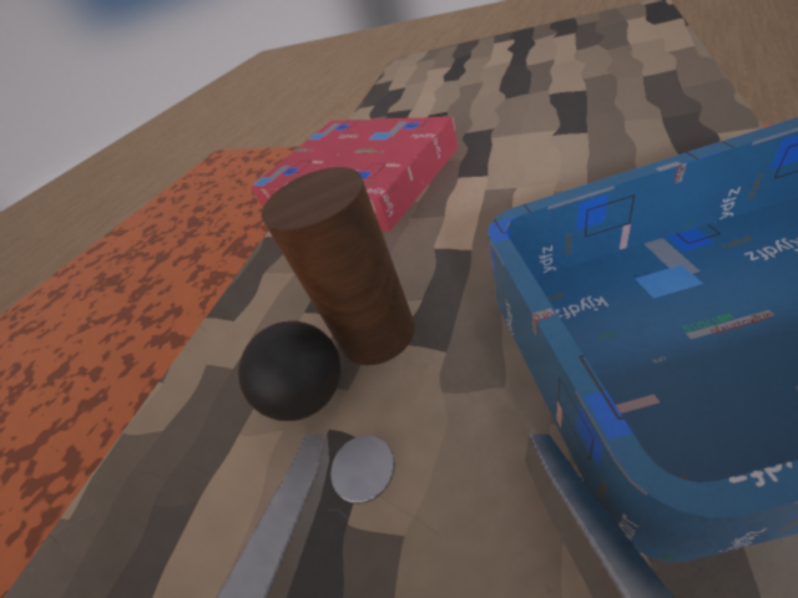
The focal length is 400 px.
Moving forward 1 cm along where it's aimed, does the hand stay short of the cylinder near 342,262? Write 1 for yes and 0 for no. 1
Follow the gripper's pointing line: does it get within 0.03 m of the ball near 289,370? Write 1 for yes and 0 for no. 0
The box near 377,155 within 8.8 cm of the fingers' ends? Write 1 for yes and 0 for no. 0
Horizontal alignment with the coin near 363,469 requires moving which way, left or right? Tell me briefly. The coin near 363,469 lies to the gripper's left.
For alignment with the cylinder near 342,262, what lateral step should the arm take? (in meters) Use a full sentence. For the fingers to line up with the cylinder near 342,262, the hand should shift 0.028 m to the left.
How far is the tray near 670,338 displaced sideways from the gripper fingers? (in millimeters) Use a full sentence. Centering the tool tip on the tray near 670,338 calls for a sideways translation of 91 mm to the right.
